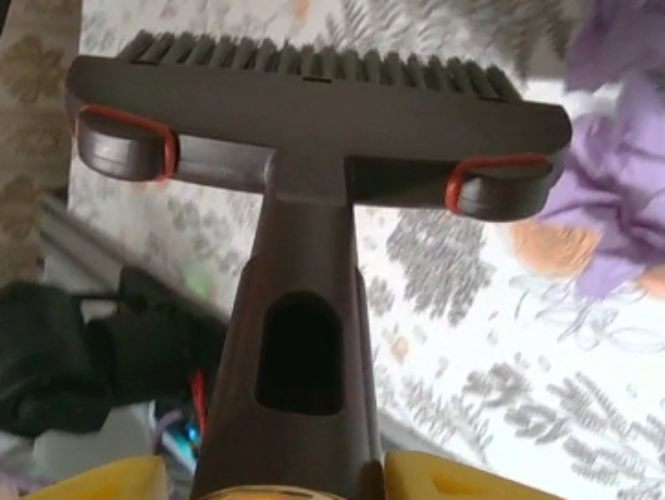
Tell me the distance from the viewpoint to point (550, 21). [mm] approximately 280 millimeters
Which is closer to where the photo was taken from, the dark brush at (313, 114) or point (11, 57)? the dark brush at (313, 114)
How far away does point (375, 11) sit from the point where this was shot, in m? approximately 0.349 meters
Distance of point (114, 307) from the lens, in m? approximately 0.580 meters
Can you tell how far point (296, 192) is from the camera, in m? approximately 0.150 meters
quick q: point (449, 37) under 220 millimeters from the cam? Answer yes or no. no
